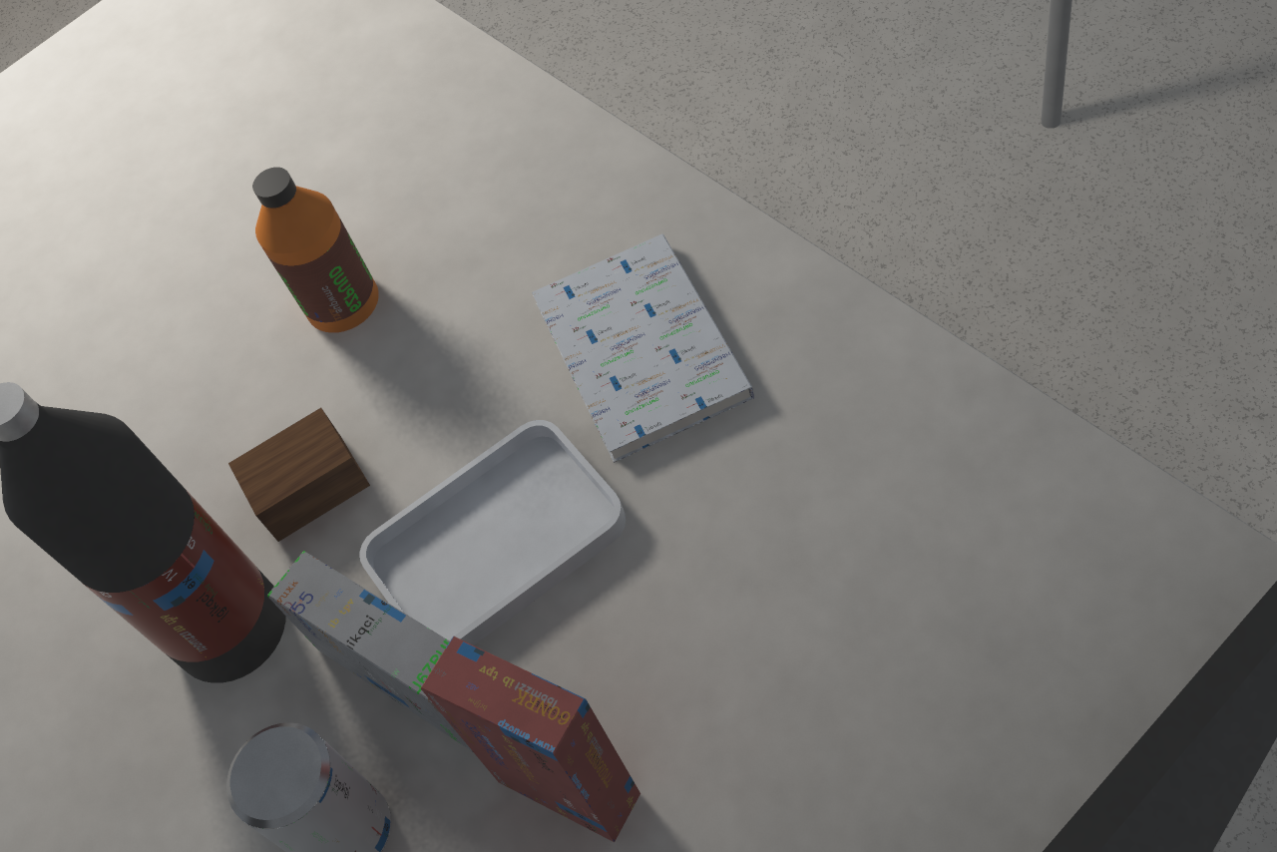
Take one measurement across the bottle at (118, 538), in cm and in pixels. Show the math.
True size ≈ 8.6 cm
Edges: (81, 582), (172, 476)
Size in the image = √((172 - 81)² + (582 - 476)²) = 140 px
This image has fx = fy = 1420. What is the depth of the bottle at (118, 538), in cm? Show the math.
Depth = focal length × true size / size in the image = 1420 × 8.6 / 140 = 87.2 cm
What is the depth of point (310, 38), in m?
1.40
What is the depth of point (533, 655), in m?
1.01
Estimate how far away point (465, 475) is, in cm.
107.8
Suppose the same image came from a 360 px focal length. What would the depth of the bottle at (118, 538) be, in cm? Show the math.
Depth = focal length × true size / size in the image = 360 × 8.6 / 140 = 22.1 cm
